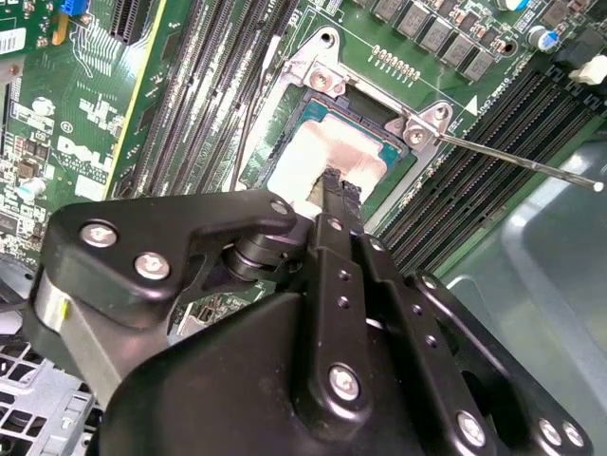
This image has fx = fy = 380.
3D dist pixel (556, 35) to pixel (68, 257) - 16.4 cm.
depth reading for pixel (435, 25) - 13.3 cm.
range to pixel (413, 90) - 15.2 cm.
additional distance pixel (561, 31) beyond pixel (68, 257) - 7.2 cm.
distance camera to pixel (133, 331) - 6.8 cm.
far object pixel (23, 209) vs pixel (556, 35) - Pixel (23, 209).
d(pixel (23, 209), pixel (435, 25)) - 21.1 cm.
